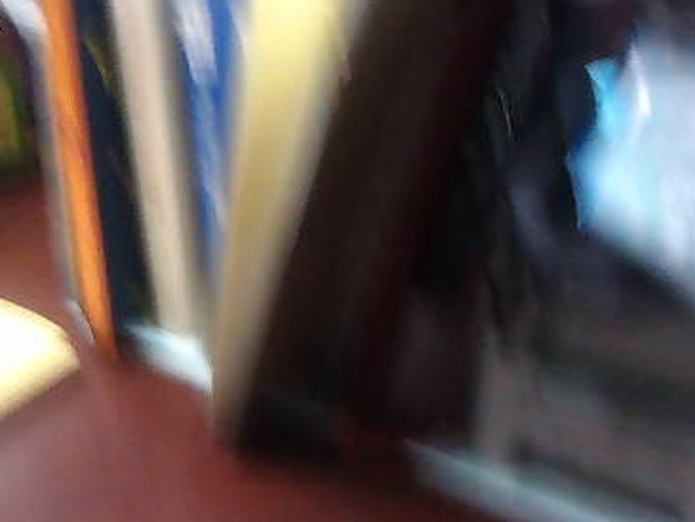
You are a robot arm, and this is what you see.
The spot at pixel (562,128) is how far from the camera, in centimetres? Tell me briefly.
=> The spot at pixel (562,128) is at a depth of 33.9 cm.
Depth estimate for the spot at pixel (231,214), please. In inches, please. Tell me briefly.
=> The estimated depth of the spot at pixel (231,214) from the camera is 14.0 in.
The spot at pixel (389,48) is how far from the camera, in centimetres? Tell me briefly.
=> The spot at pixel (389,48) has a depth from the camera of 30.8 cm.
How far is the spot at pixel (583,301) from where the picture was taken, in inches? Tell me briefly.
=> The spot at pixel (583,301) lies at roughly 12.1 in from the camera.
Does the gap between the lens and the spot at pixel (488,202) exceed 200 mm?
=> Yes.
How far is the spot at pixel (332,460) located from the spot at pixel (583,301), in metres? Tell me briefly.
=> The spot at pixel (332,460) and the spot at pixel (583,301) are 0.163 m apart.
